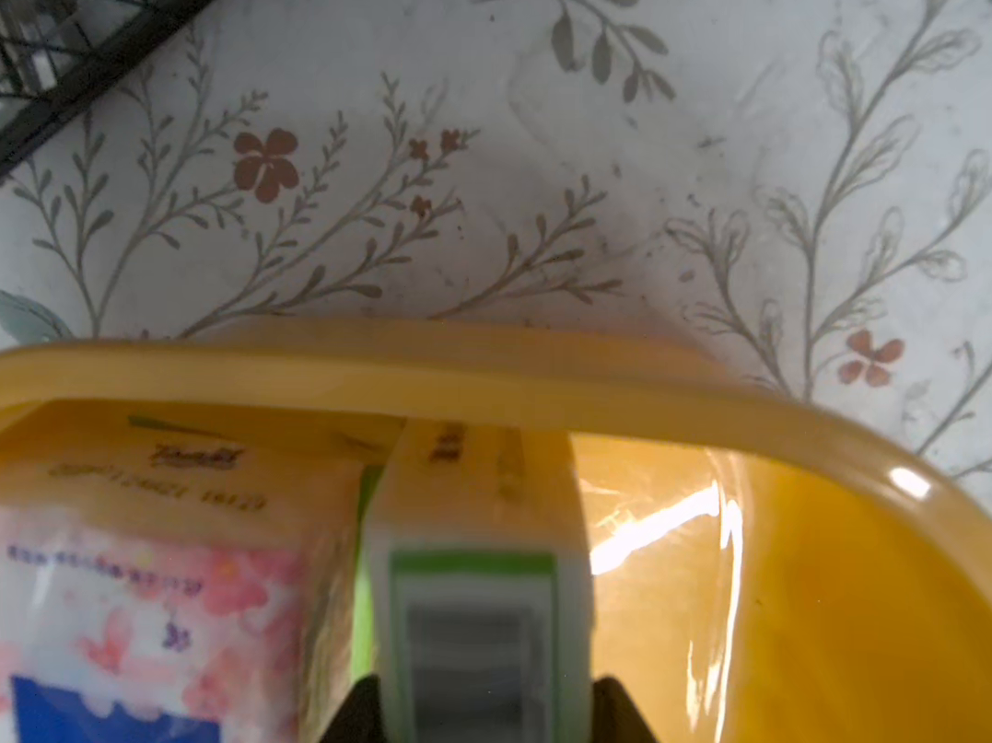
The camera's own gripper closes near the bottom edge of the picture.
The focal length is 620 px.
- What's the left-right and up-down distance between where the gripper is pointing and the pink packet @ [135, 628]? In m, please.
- left: 0.050 m, up: 0.018 m
